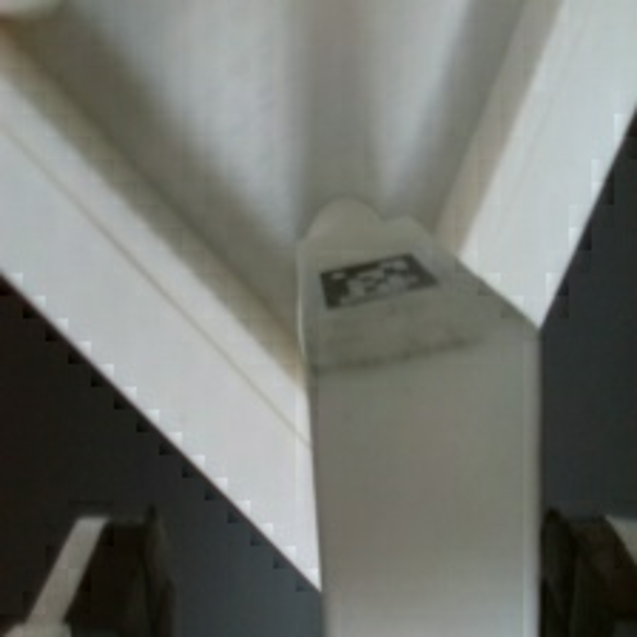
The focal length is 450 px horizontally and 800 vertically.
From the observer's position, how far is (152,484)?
0.161 meters

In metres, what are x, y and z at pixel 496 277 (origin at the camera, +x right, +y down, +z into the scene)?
(0.049, -0.006, 0.128)

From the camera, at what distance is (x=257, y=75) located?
0.140 meters

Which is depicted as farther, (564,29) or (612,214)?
(612,214)

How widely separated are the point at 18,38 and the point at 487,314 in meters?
0.141

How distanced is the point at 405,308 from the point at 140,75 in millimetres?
104

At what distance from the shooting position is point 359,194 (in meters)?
0.147

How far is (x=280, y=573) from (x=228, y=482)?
1.87 inches

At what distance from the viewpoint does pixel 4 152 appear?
0.380 feet

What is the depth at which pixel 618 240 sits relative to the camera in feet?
0.520

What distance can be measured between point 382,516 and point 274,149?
0.319 feet

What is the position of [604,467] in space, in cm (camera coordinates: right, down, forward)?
(10.7, 3.3, 17.2)

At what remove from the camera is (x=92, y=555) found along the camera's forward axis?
0.239 feet

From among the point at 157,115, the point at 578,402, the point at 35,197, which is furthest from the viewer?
the point at 578,402

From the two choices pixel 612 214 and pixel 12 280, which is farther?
pixel 612 214

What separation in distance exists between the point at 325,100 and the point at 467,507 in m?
0.099

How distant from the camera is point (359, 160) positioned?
5.74 inches

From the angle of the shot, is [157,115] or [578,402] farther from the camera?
[578,402]

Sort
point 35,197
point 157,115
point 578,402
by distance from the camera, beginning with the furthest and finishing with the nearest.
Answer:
point 578,402 > point 157,115 > point 35,197

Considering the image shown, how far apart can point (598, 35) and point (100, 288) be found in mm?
139

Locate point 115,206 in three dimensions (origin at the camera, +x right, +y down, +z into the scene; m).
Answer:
(-0.055, -0.016, 0.119)

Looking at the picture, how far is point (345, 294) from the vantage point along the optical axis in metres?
0.083

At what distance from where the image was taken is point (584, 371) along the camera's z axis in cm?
16.5
